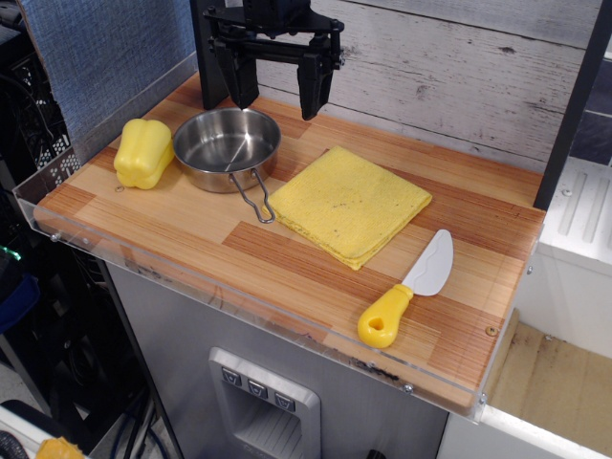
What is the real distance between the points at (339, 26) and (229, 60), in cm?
8.5
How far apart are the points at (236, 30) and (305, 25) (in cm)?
5.9
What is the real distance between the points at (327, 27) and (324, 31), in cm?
0.3
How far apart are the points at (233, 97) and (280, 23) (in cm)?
7.3
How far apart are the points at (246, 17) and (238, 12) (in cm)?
2.2
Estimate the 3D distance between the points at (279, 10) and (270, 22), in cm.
1.1
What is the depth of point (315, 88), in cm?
38.9
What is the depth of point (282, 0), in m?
0.37
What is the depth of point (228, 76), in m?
0.41
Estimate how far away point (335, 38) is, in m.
0.37
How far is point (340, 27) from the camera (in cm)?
36.6
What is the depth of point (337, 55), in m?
0.38
